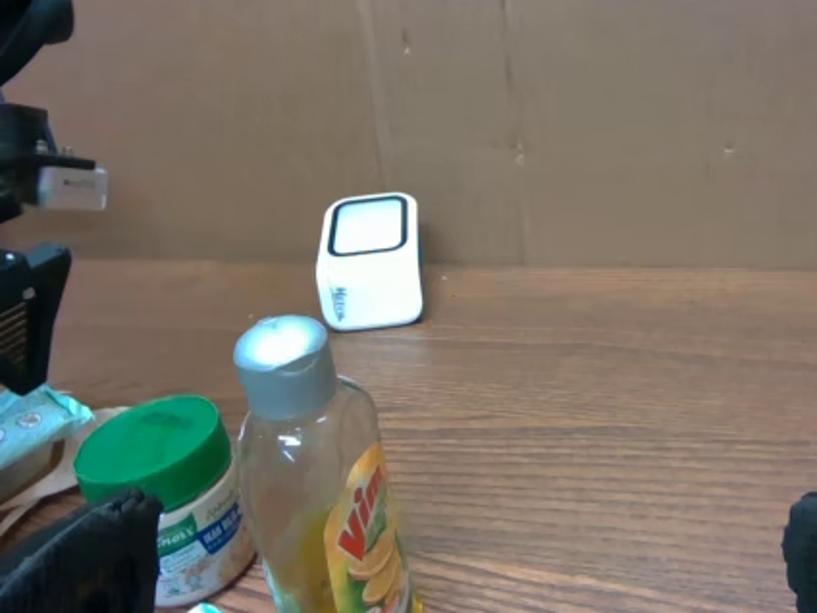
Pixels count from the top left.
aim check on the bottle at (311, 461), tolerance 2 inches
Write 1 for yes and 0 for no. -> 0
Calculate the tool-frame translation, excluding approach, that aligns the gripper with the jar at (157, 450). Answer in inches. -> Aligning the claw with the jar at (157, 450) in the gripper frame takes 6.1 inches left and 4.6 inches down.
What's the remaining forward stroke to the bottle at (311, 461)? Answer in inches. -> 3.8 inches or so.
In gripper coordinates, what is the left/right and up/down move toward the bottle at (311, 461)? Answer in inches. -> Move the gripper 2.4 inches left and 2.7 inches down.
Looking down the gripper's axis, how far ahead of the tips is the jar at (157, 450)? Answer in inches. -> About 6.3 inches along the axis.
